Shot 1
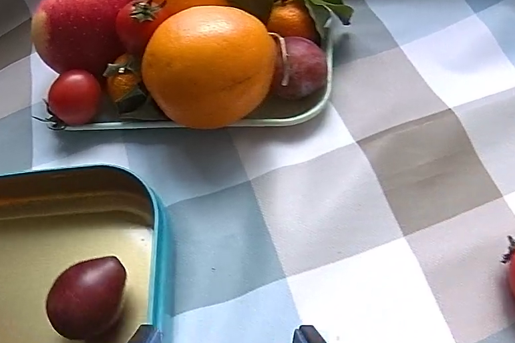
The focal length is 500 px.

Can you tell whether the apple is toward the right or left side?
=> left
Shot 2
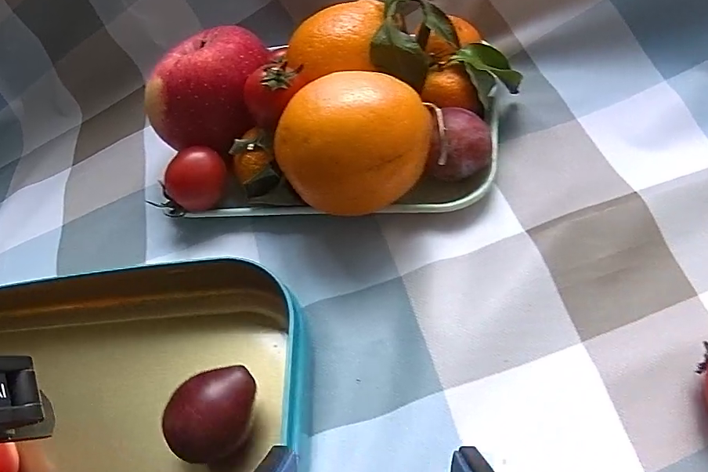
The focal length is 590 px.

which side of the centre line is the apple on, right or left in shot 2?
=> left
